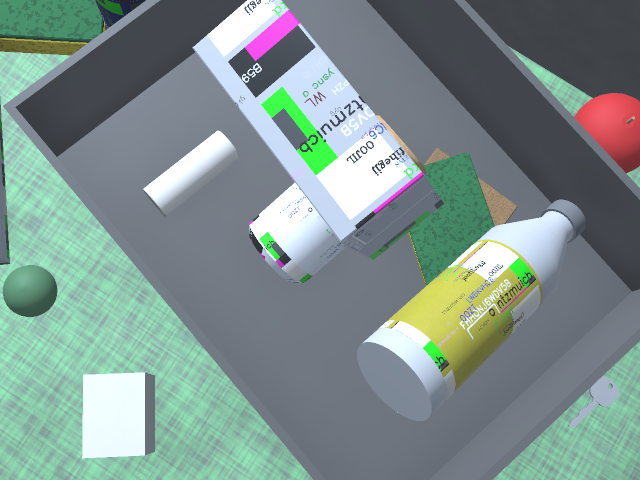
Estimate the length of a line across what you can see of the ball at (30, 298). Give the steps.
Physical size ≈ 3.8 cm
Opposite edges: (30, 265), (30, 316)
Size in the image = 316 − 265 = 51 px
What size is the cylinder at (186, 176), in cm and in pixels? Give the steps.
Physical size ≈ 7.8 cm
Opposite edges: (153, 203), (230, 142)
Size in the image = √((230 − 153)² + (203 − 142)²) = 98 px
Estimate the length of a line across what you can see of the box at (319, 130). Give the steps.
Physical size ≈ 18.1 cm
Opposite edges: (229, 17), (403, 235)
Size in the image = √((403 − 229)² + (235 − 17)²) = 279 px
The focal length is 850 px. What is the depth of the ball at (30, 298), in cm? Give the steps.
Depth = focal length × physical size ÷ size in the image = 850 × 3.8 ÷ 51 = 63.3 cm
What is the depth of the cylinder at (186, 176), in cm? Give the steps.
Depth = focal length × physical size ÷ size in the image = 850 × 7.8 ÷ 98 = 67.7 cm
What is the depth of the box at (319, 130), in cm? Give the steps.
Depth = focal length × physical size ÷ size in the image = 850 × 18.1 ÷ 279 = 55.1 cm
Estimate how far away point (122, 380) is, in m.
0.611
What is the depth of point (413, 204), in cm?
53.1
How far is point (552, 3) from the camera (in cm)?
126.6
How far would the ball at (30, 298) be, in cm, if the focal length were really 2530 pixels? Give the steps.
Depth = focal length × physical size ÷ size in the image = 2530 × 3.8 ÷ 51 = 188.5 cm
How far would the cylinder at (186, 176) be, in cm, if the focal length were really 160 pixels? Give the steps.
Depth = focal length × physical size ÷ size in the image = 160 × 7.8 ÷ 98 = 12.7 cm
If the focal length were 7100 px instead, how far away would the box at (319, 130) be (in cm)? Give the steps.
Depth = focal length × physical size ÷ size in the image = 7100 × 18.1 ÷ 279 = 460.6 cm
